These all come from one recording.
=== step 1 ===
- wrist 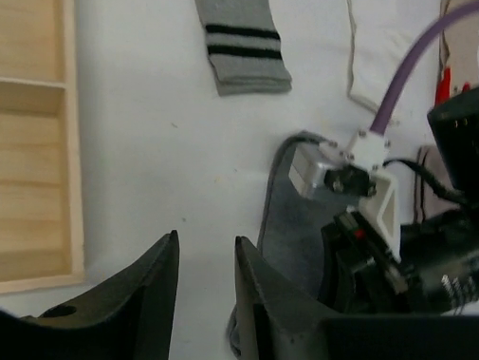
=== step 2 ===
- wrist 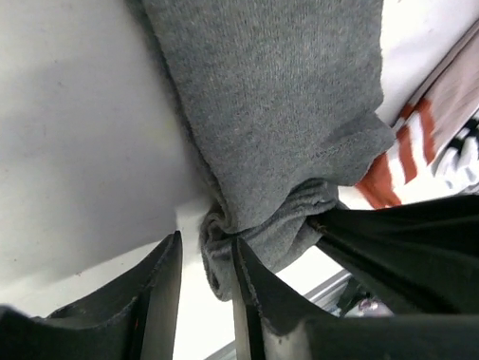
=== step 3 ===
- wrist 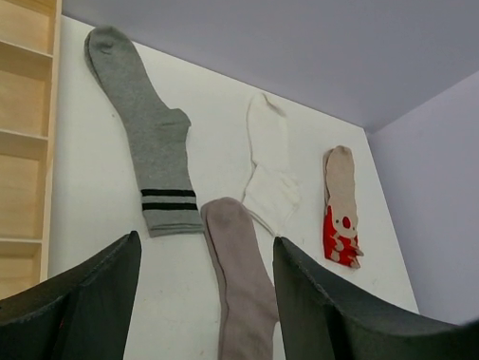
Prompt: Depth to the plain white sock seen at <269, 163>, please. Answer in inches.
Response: 24.8 inches.

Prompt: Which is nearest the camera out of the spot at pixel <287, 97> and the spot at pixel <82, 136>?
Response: The spot at pixel <82, 136>.

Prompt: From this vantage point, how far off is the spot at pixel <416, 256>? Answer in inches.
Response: 31.2 inches.

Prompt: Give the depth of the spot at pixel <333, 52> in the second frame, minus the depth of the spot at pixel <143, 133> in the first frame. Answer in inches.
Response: -5.7 inches.

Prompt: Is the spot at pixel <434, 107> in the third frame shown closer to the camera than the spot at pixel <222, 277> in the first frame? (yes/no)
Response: No.

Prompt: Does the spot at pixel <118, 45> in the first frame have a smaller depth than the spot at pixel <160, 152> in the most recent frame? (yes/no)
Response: Yes.

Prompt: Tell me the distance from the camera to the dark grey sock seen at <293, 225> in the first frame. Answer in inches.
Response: 13.4 inches.

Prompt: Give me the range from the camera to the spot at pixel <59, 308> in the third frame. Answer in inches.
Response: 3.0 inches.

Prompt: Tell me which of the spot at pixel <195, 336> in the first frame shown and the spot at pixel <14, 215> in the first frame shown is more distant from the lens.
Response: The spot at pixel <195, 336> in the first frame shown.

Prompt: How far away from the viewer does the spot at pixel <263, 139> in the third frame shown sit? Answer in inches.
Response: 25.4 inches.

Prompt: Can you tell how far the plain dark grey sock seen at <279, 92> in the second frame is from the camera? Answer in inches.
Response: 5.2 inches.

